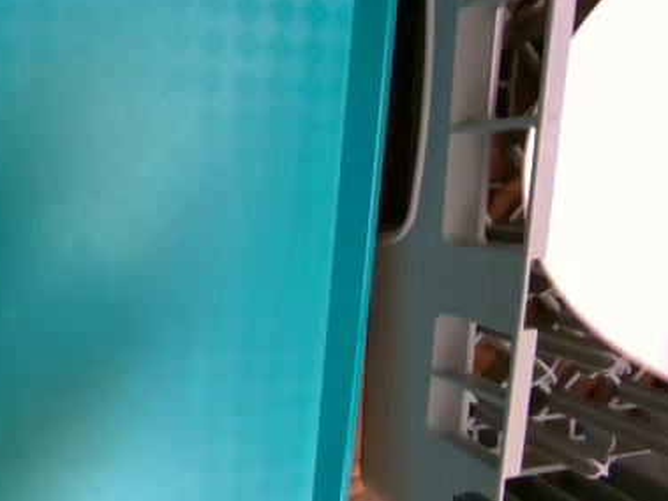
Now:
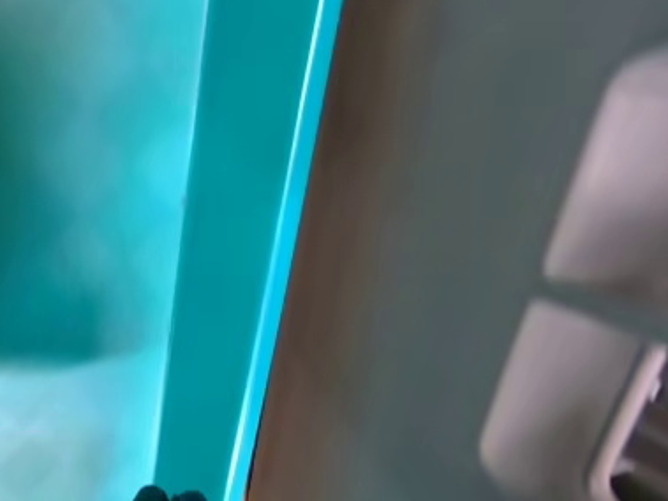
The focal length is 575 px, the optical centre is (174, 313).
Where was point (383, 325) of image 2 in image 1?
[398, 388]
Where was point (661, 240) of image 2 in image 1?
[459, 358]
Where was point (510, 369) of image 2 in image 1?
[432, 398]
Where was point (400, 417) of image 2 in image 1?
[408, 421]
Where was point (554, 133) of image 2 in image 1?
[429, 329]
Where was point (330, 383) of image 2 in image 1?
[384, 414]
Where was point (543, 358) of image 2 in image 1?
[440, 393]
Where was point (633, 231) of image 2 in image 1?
[452, 355]
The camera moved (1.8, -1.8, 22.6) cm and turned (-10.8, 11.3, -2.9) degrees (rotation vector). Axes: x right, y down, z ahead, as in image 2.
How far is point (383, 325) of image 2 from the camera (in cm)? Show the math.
In image 1: (398, 388)
Lens distortion: small
Corrected for the turn = (398, 388) rotated by (10.8, -11.3, 2.9) degrees = (273, 286)
Disparity in x = 273 − 383 = -110 px
Pixels from centre = 273 − 174 = 99 px
Depth = (focal length × move right − pixels from centre × move ahead) / disparity = (575 × 1.8 − 99 × 22.6) / (-110) = (1035 − 2237.4) / (-110) = -1202.4 / (-110) = 10.9 cm
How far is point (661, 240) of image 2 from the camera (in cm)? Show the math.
In image 1: (459, 358)
Lens distortion: too large to triangulate
Estimated depth ≈ 7.5 cm
